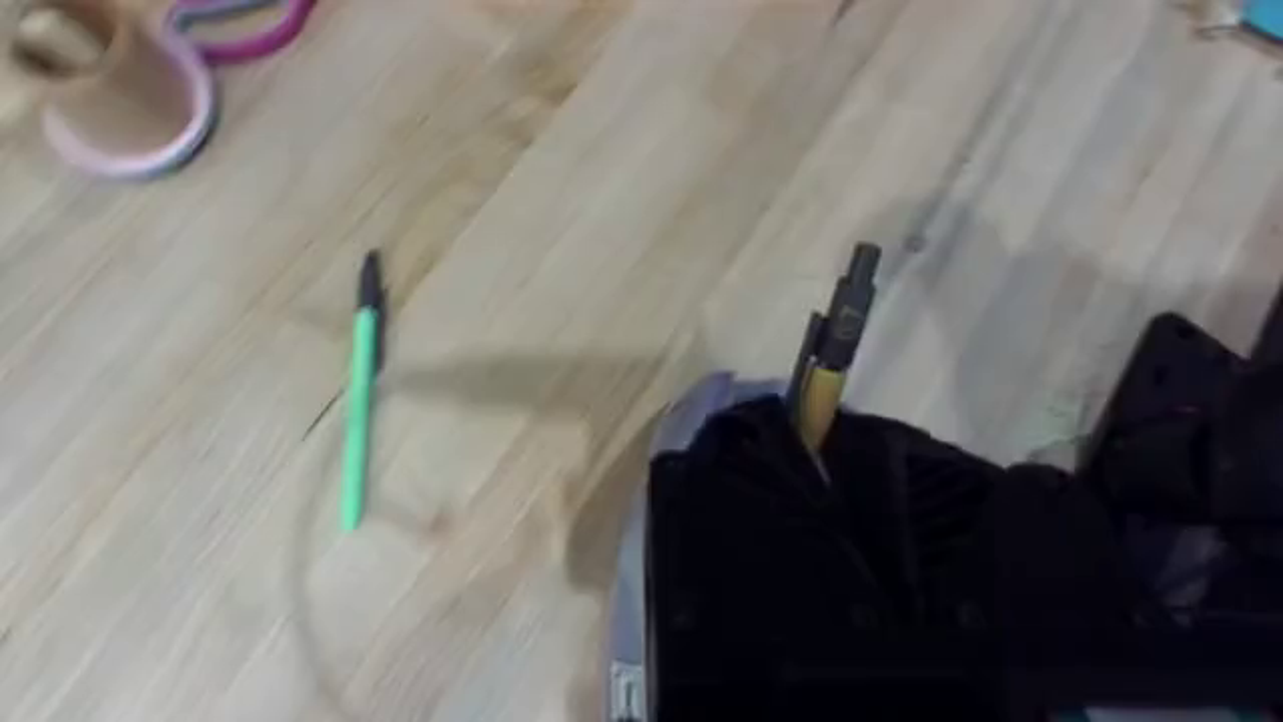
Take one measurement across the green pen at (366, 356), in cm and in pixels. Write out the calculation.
True size ~ 14.8 cm
Edge pixels: (353, 529), (375, 251)
Apparent size = sqrt((375 - 353)**2 + (529 - 251)**2) = 279 px
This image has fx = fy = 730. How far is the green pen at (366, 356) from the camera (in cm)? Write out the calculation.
Depth = focal length * true size / apparent size = 730 * 14.8 / 279 = 38.7 cm
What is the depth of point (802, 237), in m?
0.442
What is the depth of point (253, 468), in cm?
37.7
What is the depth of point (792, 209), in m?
0.444
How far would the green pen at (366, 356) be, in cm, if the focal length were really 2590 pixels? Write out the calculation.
Depth = focal length * true size / apparent size = 2590 * 14.8 / 279 = 137.4 cm
